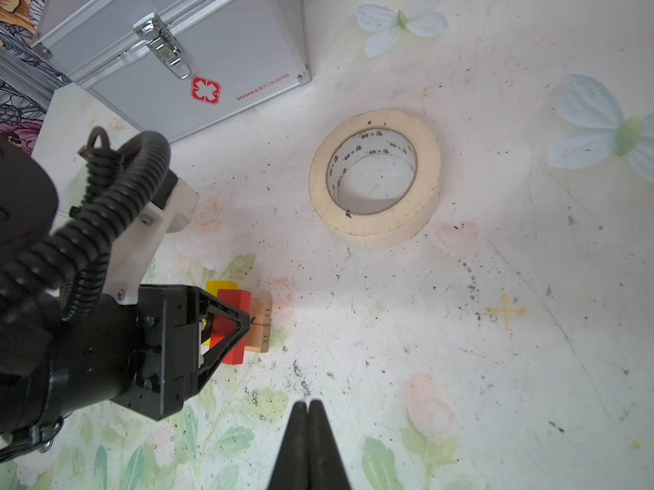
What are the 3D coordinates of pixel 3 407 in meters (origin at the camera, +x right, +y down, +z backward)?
(-0.128, 0.060, -0.096)

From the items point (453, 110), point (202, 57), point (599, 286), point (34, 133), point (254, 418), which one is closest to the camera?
point (599, 286)

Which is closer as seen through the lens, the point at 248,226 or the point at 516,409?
the point at 516,409

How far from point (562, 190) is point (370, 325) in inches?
7.17

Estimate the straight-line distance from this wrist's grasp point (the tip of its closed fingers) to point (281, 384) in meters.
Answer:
0.181

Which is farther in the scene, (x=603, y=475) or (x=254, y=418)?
(x=254, y=418)

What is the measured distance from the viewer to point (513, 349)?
0.692ft

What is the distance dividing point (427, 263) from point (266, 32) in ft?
0.894

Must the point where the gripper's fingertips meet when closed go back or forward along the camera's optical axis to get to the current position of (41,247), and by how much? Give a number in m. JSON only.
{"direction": "back", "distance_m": 0.024}

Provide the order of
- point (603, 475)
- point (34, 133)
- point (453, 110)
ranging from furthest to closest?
1. point (34, 133)
2. point (453, 110)
3. point (603, 475)

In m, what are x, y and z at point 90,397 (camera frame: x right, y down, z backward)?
(-0.119, 0.072, -0.126)

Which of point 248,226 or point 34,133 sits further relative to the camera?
point 34,133

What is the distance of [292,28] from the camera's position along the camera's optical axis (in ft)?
1.019

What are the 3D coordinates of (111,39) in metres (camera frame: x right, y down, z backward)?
(-0.220, -0.195, -0.275)

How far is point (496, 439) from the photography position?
0.198 metres

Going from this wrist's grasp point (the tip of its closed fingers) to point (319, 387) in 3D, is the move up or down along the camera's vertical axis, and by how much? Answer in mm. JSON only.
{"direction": "down", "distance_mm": 66}

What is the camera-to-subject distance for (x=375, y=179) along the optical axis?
285mm

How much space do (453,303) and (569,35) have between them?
0.247 metres

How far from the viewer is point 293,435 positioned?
0.072 meters

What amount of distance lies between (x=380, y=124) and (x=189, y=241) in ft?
0.854

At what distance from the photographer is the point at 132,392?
14.4cm

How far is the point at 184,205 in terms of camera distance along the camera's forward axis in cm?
18.7

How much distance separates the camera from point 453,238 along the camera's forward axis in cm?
24.6

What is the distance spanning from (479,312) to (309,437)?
197mm

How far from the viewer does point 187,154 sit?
0.393 m

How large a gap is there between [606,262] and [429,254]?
0.380ft

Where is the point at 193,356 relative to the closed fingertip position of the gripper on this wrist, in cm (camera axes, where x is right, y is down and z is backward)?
(-7.2, 0.7, -6.3)
